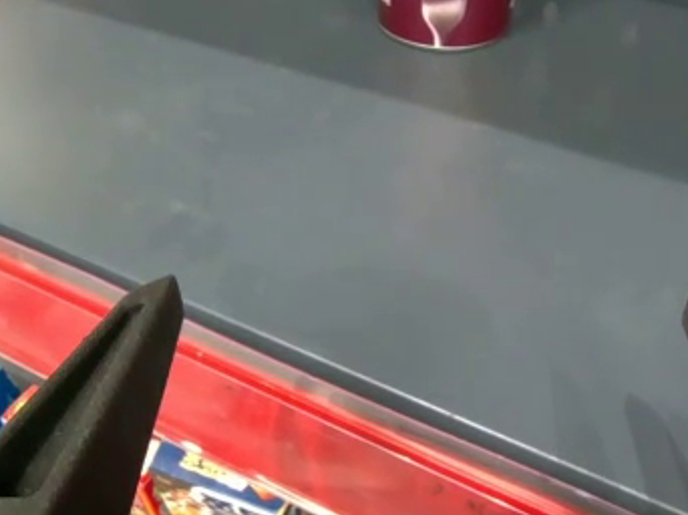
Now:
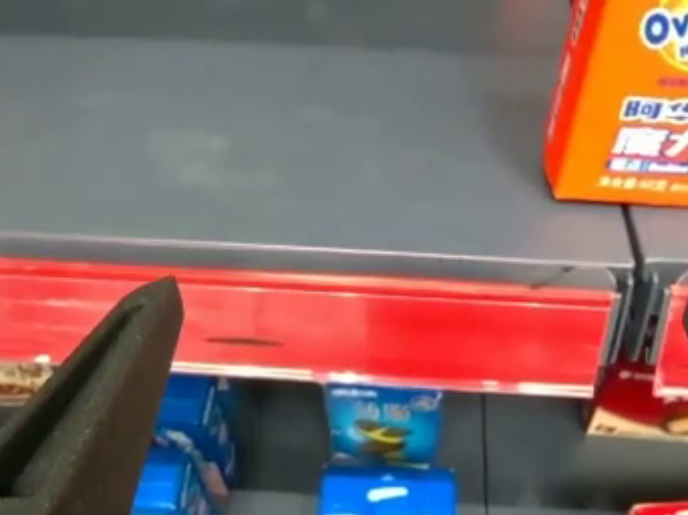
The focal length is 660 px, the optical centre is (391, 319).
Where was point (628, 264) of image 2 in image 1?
out of view
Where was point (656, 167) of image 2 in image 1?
out of view
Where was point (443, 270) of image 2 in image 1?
out of view
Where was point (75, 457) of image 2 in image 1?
on the gripper
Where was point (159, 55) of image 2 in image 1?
out of view
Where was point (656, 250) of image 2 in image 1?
out of view
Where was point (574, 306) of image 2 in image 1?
out of view
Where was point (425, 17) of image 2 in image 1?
out of view
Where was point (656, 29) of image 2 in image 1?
out of view
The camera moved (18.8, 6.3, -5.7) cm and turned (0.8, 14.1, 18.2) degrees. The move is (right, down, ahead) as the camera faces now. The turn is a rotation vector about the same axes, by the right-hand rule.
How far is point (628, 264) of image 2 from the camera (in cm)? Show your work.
Same point in image 1: out of view, so can't triangulate
Estimated depth ≈ 22.2 cm
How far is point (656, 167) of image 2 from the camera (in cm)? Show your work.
Same point in image 1: out of view, so can't triangulate
Estimated depth ≈ 22.7 cm
